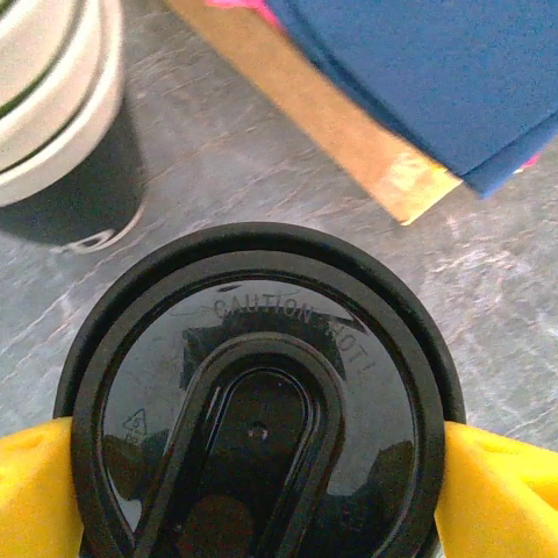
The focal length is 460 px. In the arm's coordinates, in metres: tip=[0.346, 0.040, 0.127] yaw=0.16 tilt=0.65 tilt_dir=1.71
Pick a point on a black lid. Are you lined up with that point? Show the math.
Black lid: at (260, 390)
Spot straight below the gripper: (263, 446)
Error right in the picture ~ 0.000 m
Error up in the picture ~ 0.012 m
Picture right, in the arm's axes = (cos(yaw), sin(yaw)) = (cos(0.16), sin(0.16)) = (0.987, 0.159)
Picture up, in the arm's axes = (-sin(yaw), cos(yaw)) = (-0.159, 0.987)
Move = error right * picture right + error up * picture up = 0.000 * (0.987, 0.159) + 0.012 * (-0.159, 0.987) = (-0.002, 0.012) m
Goal = tip + move = (0.346, 0.040) + (-0.002, 0.012) = (0.344, 0.052) m
Length of the move = sqrt((-0.002)**2 + 0.012**2) = 0.012 m
Lined up (within 0.02 m)? 0.012 < 0.02, so yes
